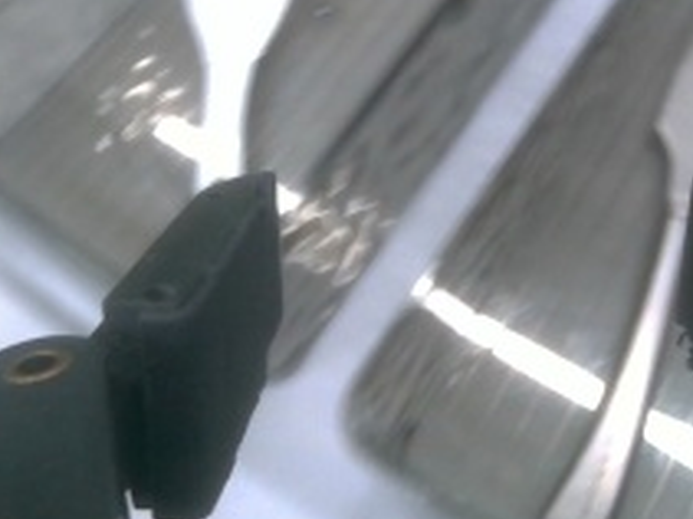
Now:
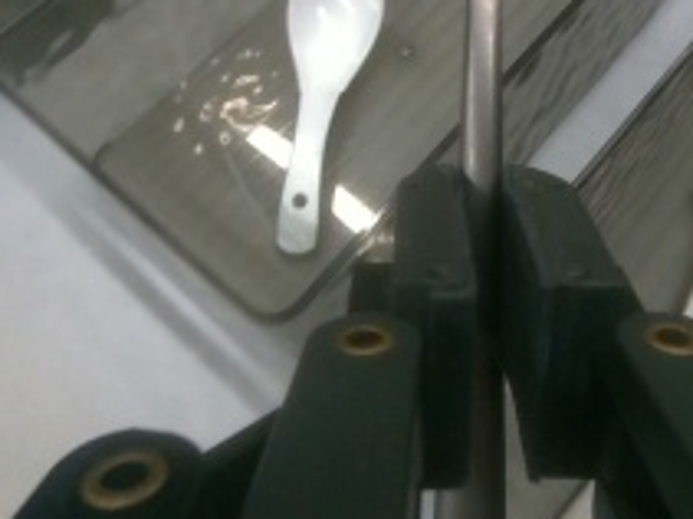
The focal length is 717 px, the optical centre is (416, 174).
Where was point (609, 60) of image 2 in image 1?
[548, 0]
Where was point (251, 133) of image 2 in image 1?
[156, 123]
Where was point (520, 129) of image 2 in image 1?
[460, 80]
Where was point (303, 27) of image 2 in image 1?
out of view
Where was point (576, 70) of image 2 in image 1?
[515, 9]
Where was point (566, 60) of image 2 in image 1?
out of view
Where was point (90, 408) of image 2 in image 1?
out of view
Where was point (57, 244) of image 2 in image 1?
out of view
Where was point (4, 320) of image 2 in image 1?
out of view
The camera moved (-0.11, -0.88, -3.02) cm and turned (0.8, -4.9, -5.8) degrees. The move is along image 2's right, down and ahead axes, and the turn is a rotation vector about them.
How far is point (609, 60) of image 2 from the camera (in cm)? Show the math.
In image 1: (548, 0)
Lens distortion: small
With the camera's turn undone = (548, 0) rotated by (-0.8, 4.9, 5.8) degrees = (629, 25)
Parallax in y = 25 − 60 = -35 px
Pixels from centre = 25 − 174 = -149 px
Depth = (focal length × move down − pixels from centre × move ahead) ÷ parallax = (717 × (-0.88) − (-149) × (-3.02)) ÷ (-35) = (-630.96 − 449.98) ÷ (-35) = -1080.94 ÷ (-35) = 30.9 cm
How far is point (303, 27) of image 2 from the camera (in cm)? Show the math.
In image 1: out of view, so can't triangulate
Depth by eye ≈ 31.0 cm
